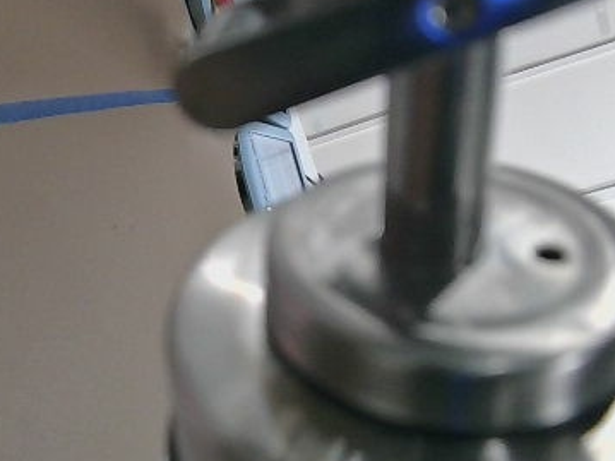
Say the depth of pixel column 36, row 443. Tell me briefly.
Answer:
350 mm.
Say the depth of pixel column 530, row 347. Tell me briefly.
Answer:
99 mm.
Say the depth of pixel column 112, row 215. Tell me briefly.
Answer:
467 mm.
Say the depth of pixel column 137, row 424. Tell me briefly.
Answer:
432 mm.
